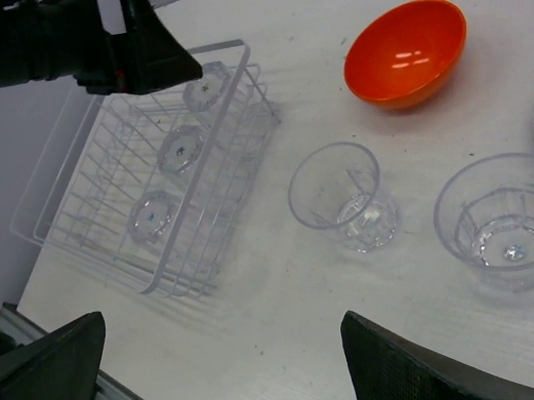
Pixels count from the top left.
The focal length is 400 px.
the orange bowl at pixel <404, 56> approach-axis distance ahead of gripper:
0.34 m
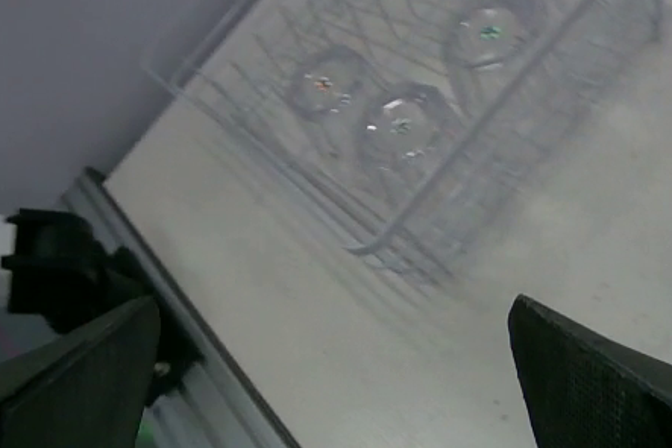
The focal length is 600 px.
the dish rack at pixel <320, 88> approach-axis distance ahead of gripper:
0.27 m
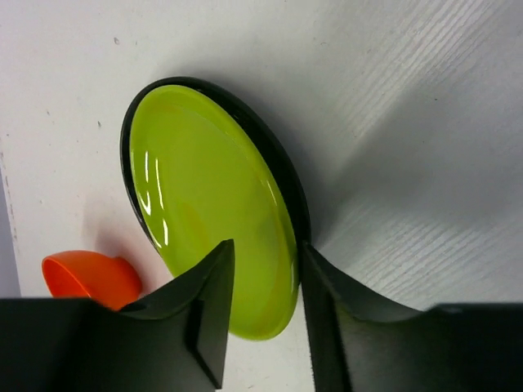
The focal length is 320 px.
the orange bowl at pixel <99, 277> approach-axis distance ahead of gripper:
0.05 m
